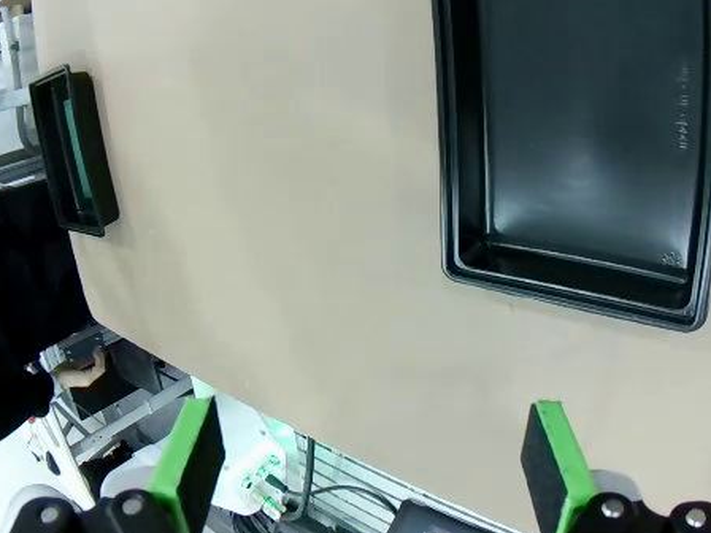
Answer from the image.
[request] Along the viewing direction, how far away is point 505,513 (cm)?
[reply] 38.7 centimeters.
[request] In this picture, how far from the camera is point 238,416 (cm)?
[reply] 78.6 centimeters.
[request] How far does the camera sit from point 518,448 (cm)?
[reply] 35.9 centimeters.
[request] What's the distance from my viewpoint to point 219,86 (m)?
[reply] 0.416 meters.
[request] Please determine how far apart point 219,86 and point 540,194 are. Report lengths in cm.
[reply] 26.1 centimeters.
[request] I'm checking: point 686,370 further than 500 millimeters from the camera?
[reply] No.
